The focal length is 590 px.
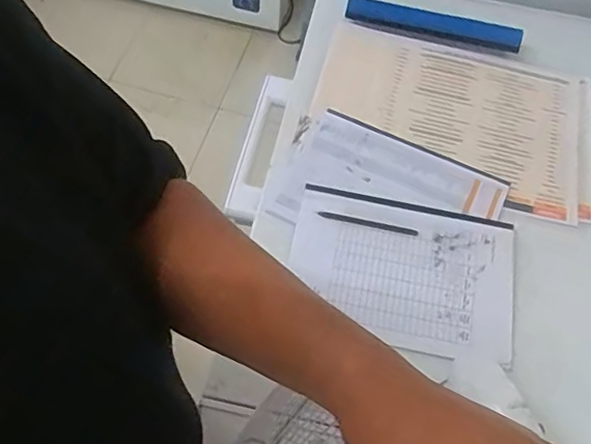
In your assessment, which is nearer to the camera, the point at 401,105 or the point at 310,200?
the point at 310,200

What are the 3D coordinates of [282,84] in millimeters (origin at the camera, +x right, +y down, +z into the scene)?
(-22, -234, 1008)

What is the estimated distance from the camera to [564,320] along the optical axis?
0.819m

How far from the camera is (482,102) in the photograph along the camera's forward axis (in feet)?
3.137

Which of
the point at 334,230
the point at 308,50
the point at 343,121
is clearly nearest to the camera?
the point at 334,230

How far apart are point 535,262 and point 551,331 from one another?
96 mm

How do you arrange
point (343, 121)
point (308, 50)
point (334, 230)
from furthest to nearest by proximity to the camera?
point (308, 50), point (343, 121), point (334, 230)

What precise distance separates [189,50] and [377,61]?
1.429 meters

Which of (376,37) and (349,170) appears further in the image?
(376,37)

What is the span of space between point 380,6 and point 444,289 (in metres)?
0.515

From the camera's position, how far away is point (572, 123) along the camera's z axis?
37.15 inches

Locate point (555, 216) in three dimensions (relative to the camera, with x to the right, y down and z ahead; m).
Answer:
(0.376, -0.008, 0.856)

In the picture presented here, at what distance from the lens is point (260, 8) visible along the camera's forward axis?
2092 mm

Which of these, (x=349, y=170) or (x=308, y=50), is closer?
(x=349, y=170)

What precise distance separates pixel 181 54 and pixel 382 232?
168.5cm

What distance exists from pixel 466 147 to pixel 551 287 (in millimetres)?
245

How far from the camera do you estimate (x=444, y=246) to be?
800 millimetres

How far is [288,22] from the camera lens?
2223 mm

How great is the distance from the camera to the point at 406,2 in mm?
1034

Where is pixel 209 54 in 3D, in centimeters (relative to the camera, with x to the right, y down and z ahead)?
(-32.3, -63.2, 223.3)

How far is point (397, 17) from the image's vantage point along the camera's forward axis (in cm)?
101.1

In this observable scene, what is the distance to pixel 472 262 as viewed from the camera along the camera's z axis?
2.609ft

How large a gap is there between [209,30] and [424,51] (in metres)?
1.392
